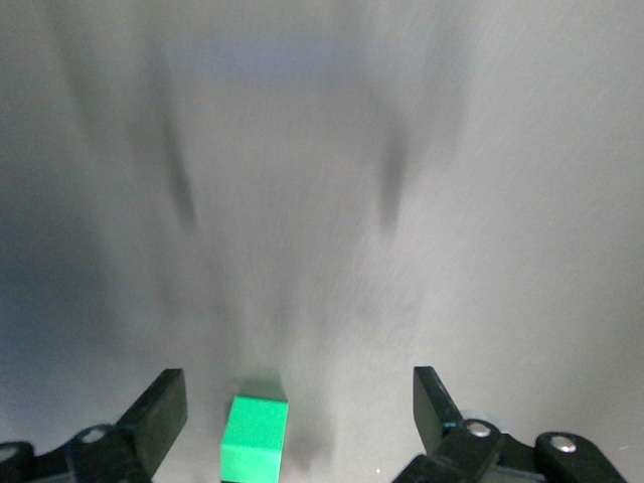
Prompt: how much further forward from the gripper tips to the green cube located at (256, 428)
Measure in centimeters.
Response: The green cube located at (256, 428): 7.0 cm.

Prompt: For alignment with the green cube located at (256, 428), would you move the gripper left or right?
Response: Left, I think.

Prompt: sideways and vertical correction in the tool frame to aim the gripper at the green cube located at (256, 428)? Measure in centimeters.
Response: It's 3.2 cm to the left and 5.6 cm down in the gripper's frame.

